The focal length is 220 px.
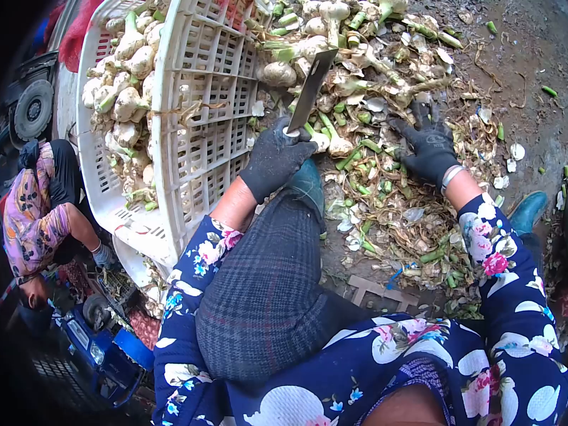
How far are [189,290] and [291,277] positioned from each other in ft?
0.46

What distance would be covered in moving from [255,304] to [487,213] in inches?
12.53

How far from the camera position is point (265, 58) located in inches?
13.51

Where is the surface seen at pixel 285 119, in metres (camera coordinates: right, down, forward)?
(-0.002, -0.130, 0.285)

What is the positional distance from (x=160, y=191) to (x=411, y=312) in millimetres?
786

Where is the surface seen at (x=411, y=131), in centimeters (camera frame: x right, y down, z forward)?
(21.7, -14.6, 31.4)

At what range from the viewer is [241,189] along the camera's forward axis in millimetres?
283

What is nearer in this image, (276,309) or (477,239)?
(276,309)

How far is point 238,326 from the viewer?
166 mm

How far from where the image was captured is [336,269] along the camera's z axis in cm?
59.8

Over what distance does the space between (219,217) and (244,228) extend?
43 millimetres

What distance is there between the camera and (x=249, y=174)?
0.28 metres

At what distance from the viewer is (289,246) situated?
0.867 feet

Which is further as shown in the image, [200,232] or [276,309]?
[200,232]

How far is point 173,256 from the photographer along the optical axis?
0.31 meters

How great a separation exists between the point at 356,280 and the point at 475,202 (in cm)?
42.0

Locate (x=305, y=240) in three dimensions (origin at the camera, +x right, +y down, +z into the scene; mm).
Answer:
(30, 37, 299)

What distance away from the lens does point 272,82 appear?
0.36 metres

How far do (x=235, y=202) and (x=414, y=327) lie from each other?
0.884 ft

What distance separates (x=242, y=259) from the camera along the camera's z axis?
23.9 cm
